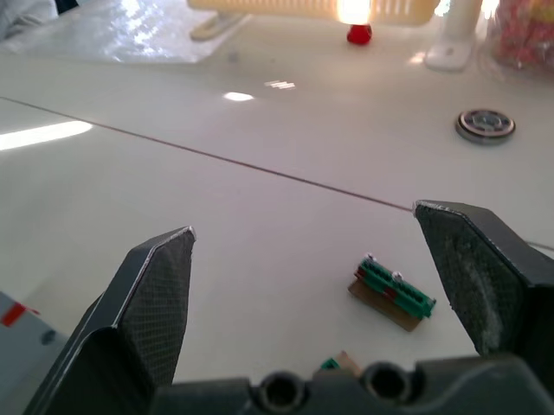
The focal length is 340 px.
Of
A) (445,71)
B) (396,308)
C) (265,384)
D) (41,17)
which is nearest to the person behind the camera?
(265,384)

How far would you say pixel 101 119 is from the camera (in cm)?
38.3

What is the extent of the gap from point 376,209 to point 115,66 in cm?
41.7

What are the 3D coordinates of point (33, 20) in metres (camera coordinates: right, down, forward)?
(-0.575, -0.435, 0.774)

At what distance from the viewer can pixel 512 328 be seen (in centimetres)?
6.2

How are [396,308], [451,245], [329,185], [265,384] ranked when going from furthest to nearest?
[329,185] > [396,308] > [451,245] > [265,384]

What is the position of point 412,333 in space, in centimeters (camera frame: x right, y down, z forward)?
(7.6, 7.2, 19.1)

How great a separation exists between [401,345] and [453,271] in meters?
0.125

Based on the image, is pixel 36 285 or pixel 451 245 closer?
pixel 451 245

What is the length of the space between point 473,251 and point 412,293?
0.122m

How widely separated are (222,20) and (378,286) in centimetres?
49.0

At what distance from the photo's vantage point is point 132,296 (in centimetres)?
6.4

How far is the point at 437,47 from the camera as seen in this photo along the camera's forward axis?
38.4 centimetres

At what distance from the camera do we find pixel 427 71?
387 millimetres

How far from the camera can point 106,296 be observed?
0.065m

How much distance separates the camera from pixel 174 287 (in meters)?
0.084

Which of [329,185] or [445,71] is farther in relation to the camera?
[445,71]

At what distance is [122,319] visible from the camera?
6.0 cm

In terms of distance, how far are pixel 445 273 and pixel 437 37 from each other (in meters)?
0.394

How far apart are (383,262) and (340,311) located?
0.043 m

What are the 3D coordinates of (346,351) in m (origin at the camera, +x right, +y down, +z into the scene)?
(0.037, 0.079, 0.183)

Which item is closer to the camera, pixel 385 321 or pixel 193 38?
pixel 385 321

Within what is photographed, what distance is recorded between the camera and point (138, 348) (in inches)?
2.48
